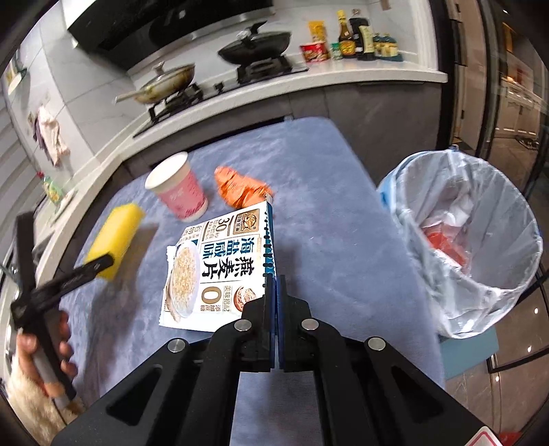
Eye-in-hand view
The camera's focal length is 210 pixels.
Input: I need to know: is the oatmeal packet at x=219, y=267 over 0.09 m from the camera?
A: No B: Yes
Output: B
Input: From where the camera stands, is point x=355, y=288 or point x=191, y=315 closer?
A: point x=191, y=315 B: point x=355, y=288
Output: A
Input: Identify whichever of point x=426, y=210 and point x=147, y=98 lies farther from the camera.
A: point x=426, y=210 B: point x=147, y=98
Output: B
